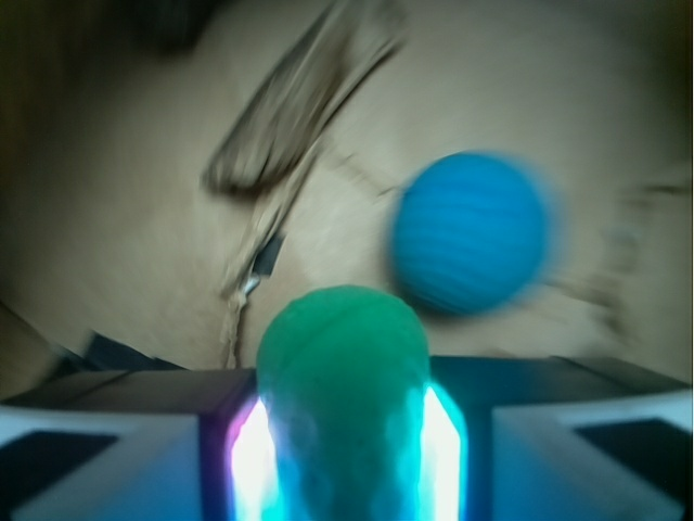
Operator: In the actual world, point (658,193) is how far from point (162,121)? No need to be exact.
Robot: 16 cm
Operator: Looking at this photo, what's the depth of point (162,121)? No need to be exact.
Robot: 11 cm
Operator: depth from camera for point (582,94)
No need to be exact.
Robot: 10 cm
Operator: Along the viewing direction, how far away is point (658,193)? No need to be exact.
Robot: 10 cm
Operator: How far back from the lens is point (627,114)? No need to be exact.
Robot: 10 cm
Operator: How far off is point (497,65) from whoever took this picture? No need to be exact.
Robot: 11 cm
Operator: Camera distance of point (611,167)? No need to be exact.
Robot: 10 cm
